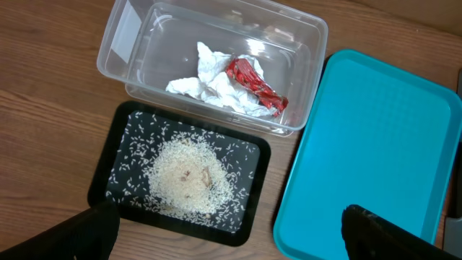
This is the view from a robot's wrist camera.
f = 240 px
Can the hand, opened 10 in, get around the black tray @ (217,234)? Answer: Yes
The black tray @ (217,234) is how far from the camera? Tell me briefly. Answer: The camera is separated from the black tray @ (217,234) by 41.7 cm.
